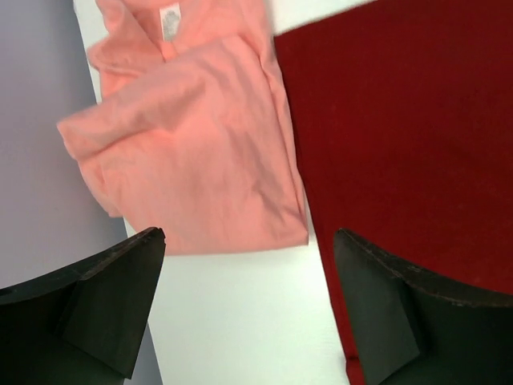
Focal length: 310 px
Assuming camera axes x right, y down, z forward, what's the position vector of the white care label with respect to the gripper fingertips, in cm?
(-8.6, -20.5, 17.2)
